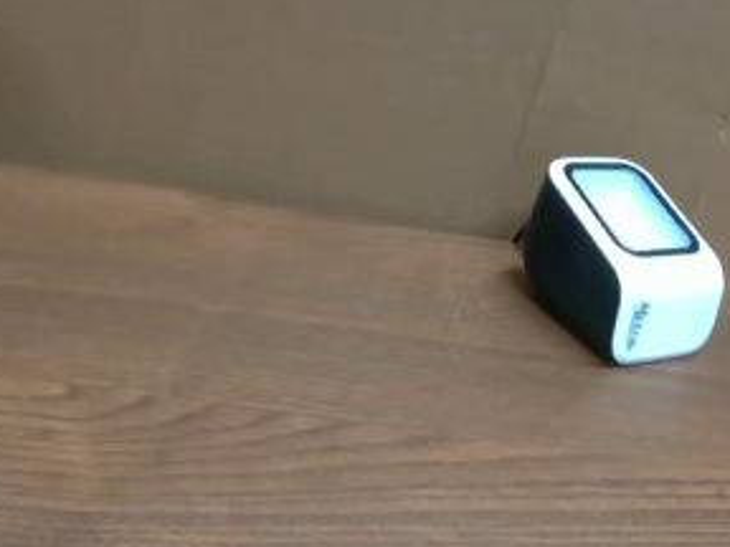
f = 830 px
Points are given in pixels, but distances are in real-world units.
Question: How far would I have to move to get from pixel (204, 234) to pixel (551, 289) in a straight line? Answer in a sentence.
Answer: The Euclidean distance from pixel (204, 234) to pixel (551, 289) measures 0.232 m.

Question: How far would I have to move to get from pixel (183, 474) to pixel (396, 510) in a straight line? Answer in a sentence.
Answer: The Euclidean distance from pixel (183, 474) to pixel (396, 510) measures 0.093 m.

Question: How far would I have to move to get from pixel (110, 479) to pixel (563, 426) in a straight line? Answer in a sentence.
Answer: The Euclidean distance from pixel (110, 479) to pixel (563, 426) measures 0.233 m.

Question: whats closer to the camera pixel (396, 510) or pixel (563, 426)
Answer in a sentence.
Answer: Measured from the camera, the closer of pixel (396, 510) and pixel (563, 426) is pixel (396, 510).

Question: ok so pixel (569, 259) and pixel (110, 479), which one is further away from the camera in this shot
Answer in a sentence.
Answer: Between pixel (569, 259) and pixel (110, 479), the one lying at greater depth is pixel (569, 259).

